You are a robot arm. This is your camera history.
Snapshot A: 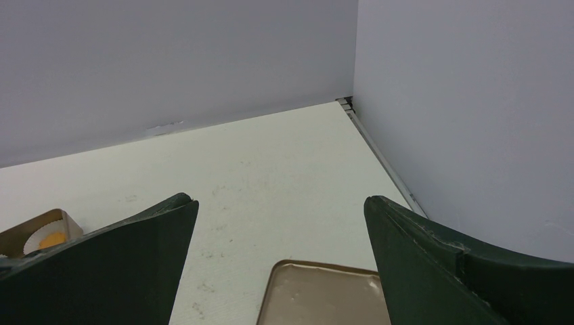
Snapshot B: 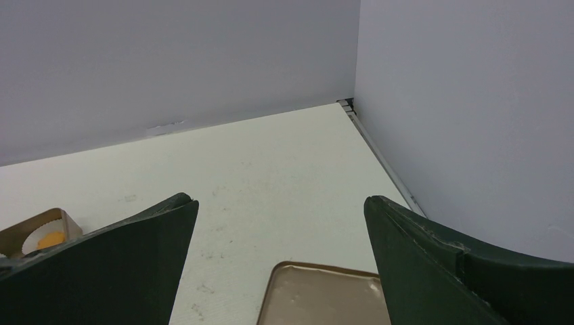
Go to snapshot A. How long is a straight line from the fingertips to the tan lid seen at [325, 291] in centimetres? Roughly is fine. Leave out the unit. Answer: 32
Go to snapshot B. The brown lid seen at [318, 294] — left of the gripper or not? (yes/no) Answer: no
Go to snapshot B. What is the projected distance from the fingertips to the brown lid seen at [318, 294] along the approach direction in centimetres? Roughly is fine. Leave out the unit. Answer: 4
